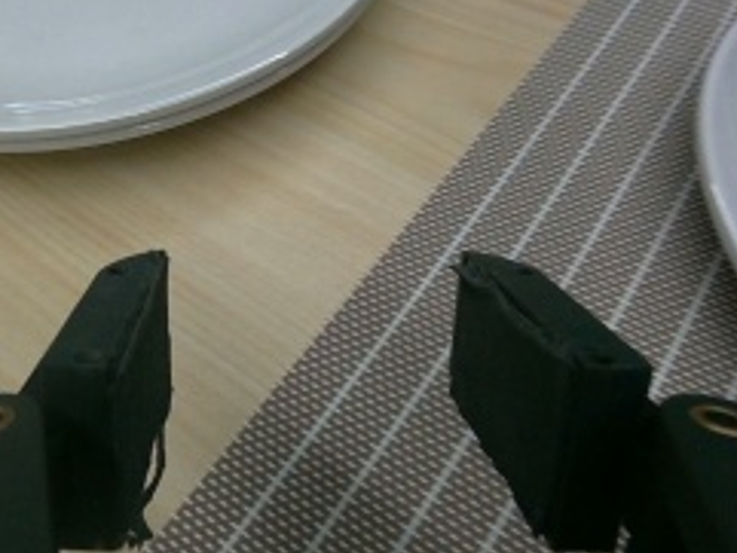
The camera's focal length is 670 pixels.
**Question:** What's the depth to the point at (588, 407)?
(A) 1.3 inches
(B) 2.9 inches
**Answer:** (B) 2.9 inches

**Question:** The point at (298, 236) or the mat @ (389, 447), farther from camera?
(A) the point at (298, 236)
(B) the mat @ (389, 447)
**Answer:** (A) the point at (298, 236)

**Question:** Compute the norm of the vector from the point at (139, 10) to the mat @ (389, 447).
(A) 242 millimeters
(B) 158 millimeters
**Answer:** (B) 158 millimeters

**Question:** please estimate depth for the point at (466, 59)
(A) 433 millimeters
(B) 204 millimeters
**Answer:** (B) 204 millimeters

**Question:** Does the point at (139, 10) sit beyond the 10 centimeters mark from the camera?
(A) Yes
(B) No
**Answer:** (A) Yes

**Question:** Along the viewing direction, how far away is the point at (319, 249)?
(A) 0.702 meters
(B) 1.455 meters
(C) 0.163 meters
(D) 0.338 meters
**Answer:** (C) 0.163 meters

